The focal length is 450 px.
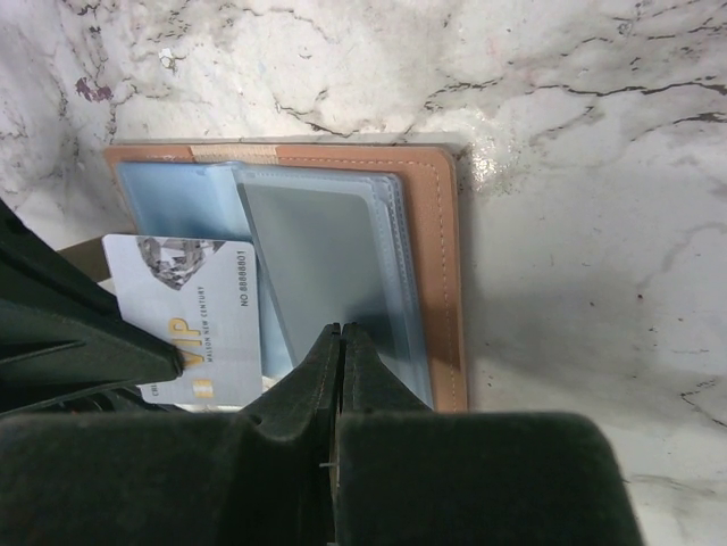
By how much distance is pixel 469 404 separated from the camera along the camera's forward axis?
155 millimetres

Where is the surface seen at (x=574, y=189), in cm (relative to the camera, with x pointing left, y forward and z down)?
(-4.8, 10.3, -2.0)

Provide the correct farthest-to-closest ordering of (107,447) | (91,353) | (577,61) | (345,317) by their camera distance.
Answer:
(91,353) → (345,317) → (577,61) → (107,447)

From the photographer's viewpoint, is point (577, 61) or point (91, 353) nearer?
point (577, 61)

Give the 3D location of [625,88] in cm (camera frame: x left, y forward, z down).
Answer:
(-5.2, 8.8, -3.8)

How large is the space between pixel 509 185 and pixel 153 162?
136 millimetres

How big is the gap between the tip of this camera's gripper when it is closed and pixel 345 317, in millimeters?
6

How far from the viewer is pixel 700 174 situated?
8.9cm

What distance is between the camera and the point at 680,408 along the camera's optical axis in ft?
0.380

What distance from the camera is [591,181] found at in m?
0.100

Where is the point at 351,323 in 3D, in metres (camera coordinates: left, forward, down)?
(0.005, 0.145, 0.015)

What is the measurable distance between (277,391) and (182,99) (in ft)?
0.393

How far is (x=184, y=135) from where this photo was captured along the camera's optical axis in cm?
16.6

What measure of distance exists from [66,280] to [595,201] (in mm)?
184

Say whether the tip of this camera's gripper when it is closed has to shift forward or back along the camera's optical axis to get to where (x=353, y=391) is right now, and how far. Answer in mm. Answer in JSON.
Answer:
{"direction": "back", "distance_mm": 61}

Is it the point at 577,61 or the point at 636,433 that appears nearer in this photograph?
the point at 577,61

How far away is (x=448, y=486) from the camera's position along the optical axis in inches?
1.16

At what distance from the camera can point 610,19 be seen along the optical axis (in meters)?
0.084

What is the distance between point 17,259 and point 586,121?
0.631ft

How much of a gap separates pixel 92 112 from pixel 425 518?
221 millimetres

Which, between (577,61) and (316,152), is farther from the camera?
(316,152)

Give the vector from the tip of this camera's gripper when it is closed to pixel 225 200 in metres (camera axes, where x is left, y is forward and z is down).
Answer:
(0.045, 0.010, -0.046)

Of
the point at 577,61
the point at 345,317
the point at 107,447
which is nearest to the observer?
the point at 107,447

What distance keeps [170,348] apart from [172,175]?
0.230 feet

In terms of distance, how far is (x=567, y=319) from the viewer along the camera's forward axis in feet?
0.395

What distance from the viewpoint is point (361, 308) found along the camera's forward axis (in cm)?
14.3

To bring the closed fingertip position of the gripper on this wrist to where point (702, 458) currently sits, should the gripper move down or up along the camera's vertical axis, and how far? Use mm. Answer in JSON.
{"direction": "down", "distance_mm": 30}
